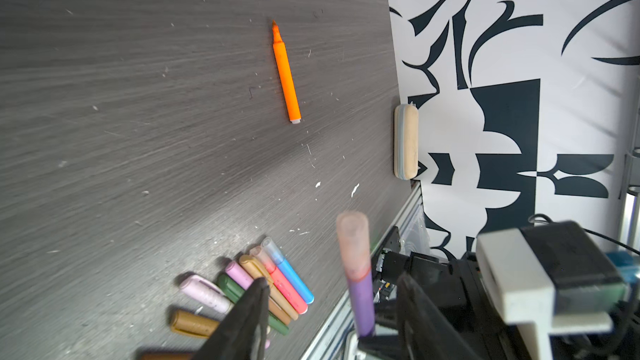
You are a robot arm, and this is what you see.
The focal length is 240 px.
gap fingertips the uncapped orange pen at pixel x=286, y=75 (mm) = 272
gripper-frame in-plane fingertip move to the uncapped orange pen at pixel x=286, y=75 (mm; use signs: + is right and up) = -54, 37
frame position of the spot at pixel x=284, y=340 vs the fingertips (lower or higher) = lower
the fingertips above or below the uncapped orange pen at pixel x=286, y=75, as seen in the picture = below
